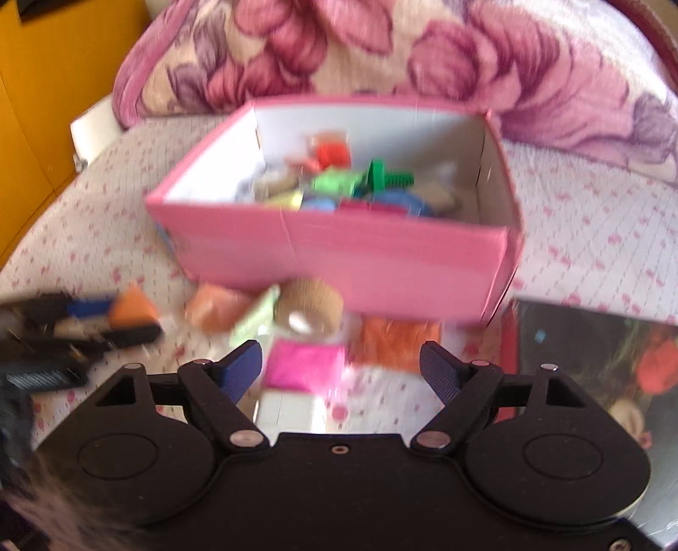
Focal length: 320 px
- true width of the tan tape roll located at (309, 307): 5.1cm
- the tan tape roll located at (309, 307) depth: 21.6cm
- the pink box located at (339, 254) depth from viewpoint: 20.1cm
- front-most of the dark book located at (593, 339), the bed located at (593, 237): The dark book
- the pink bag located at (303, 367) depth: 21.6cm
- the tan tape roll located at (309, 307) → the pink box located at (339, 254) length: 4.4cm
